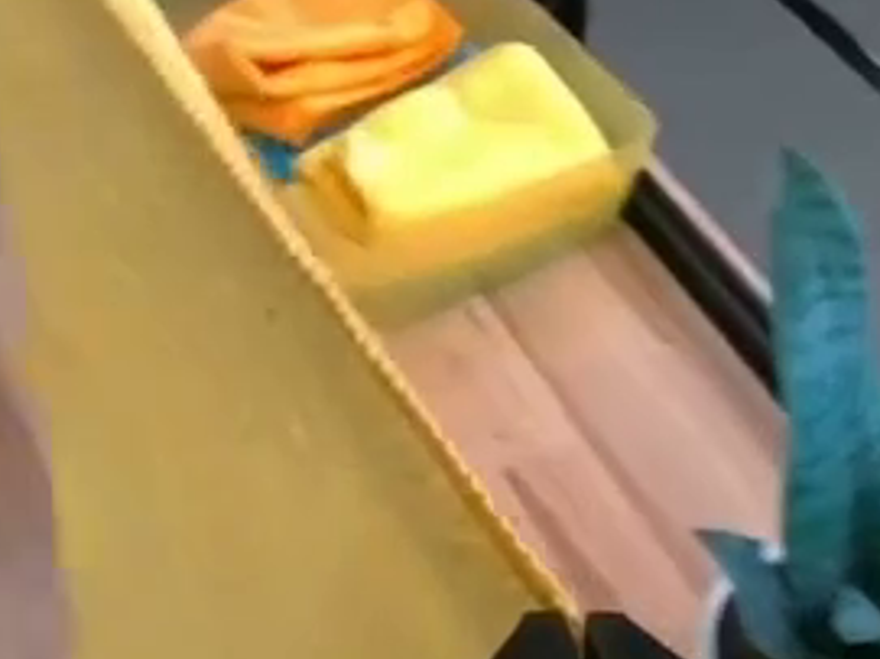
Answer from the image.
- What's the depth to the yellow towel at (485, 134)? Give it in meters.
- 0.515 m
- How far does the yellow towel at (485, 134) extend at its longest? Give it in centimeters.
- 14.1 cm
